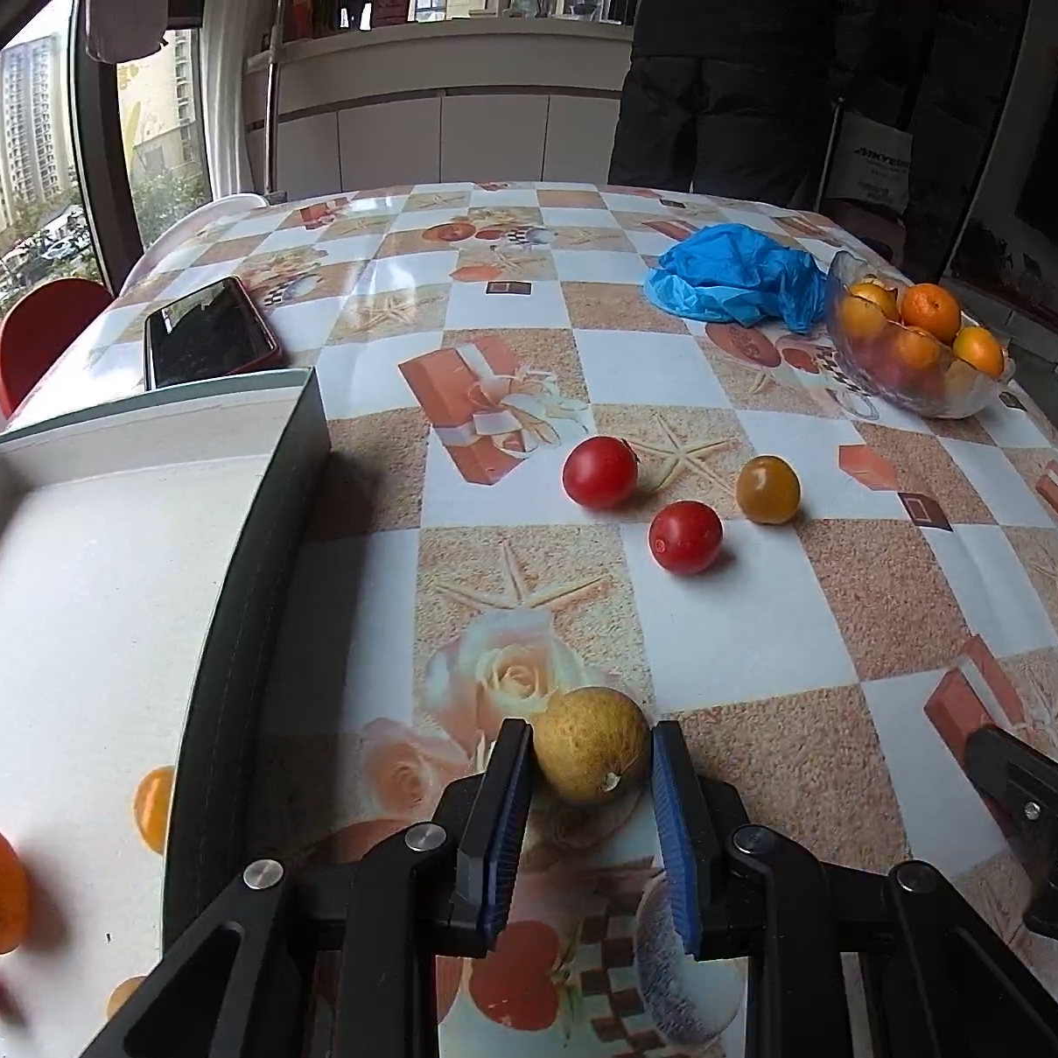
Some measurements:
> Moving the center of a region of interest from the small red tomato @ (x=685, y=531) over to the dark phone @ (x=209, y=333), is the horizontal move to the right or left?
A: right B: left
B
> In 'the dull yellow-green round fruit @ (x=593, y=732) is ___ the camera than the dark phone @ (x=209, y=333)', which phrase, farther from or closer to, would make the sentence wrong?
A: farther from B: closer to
A
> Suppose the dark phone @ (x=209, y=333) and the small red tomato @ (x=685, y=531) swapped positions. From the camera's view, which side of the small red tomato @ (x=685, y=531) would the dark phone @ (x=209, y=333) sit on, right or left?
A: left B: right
B
